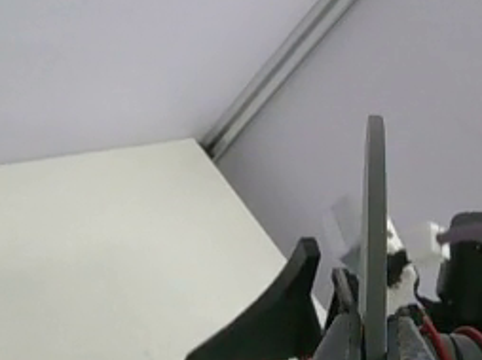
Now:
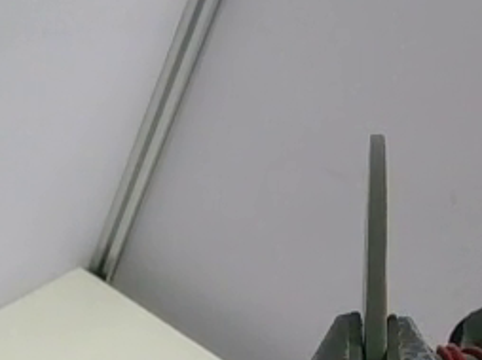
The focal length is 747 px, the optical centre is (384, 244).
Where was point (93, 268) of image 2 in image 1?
[205, 143]
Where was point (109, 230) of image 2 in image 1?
[231, 113]
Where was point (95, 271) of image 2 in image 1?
[205, 147]
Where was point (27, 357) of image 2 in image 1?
[122, 203]
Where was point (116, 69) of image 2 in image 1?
out of view
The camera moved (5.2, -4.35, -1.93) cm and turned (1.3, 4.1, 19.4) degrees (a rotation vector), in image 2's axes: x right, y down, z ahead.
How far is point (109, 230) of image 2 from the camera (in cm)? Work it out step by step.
Match in image 1: (231, 113)
Lens distortion: small
Without the rotation = (231, 113) rotated by (-1.3, -4.1, -19.4) degrees = (143, 196)
Shift in x = 143 - 109 = 34 px
Pixels from centre = 143 - 384 = -241 px
Depth = (focal length * move right - pixels from centre * move ahead) / shift = (747 * 5.2 - (-241) * (-1.93)) / 34 = (3884.4 - 465.13) / 34 = 3419.27 / 34 = 100.6 cm
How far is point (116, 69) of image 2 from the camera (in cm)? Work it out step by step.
Match in image 1: out of view, so can't triangulate
Depth by eye ~ 80.1 cm
